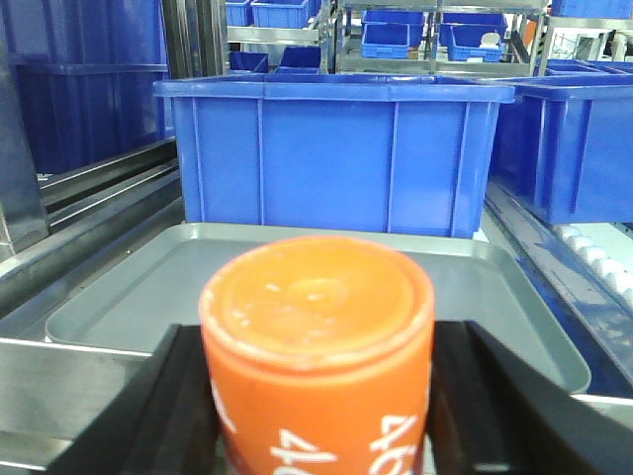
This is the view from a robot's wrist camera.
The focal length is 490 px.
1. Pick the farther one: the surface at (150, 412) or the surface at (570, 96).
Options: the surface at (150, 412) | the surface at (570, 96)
the surface at (570, 96)
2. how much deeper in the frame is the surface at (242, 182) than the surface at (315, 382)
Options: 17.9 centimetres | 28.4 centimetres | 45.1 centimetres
45.1 centimetres
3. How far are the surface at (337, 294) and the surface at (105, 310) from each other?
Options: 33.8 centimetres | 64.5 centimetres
33.8 centimetres
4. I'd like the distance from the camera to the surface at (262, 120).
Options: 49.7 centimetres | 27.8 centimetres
49.7 centimetres
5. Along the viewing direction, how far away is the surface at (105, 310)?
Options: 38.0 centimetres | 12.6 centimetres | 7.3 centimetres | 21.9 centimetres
38.0 centimetres
